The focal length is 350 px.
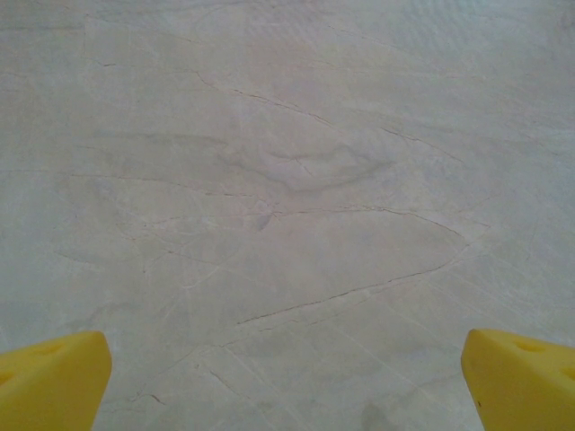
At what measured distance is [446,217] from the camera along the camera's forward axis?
18.2cm

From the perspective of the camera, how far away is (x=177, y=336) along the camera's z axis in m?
0.142

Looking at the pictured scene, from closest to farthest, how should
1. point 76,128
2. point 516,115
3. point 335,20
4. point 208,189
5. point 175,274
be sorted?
1. point 175,274
2. point 208,189
3. point 76,128
4. point 516,115
5. point 335,20

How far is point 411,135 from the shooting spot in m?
0.218

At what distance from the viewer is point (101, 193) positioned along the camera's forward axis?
0.600 ft

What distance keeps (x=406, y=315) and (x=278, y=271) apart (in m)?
0.059

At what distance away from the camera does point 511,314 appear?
0.503 ft

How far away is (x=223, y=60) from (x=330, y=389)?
225 millimetres

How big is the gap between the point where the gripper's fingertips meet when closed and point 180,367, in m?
0.063

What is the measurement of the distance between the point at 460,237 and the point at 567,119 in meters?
0.138

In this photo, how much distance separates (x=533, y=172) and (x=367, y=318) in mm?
140

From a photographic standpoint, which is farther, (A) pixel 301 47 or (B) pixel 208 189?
(A) pixel 301 47

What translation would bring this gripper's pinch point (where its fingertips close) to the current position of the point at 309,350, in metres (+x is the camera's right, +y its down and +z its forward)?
(0.010, 0.019, 0.049)

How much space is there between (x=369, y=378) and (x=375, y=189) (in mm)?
97

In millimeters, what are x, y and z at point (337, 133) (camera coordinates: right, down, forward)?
(34, -51, 216)

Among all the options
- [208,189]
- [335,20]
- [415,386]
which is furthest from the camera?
[335,20]

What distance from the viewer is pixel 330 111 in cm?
22.8

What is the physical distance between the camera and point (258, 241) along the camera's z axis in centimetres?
17.0

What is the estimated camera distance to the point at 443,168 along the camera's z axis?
0.665ft

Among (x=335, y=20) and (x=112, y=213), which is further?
(x=335, y=20)

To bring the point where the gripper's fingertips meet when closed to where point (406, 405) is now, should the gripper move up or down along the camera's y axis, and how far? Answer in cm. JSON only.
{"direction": "down", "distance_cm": 3.6}

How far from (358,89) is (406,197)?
0.096 metres

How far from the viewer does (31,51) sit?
252 millimetres

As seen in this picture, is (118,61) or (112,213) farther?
(118,61)

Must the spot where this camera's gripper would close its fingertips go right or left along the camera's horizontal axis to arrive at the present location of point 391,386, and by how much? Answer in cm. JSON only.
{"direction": "right", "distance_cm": 4.1}

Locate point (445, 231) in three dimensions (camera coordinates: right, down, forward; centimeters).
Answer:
(8.2, 0.7, 17.8)

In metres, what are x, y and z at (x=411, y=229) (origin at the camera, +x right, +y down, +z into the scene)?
(0.065, 0.006, 0.177)
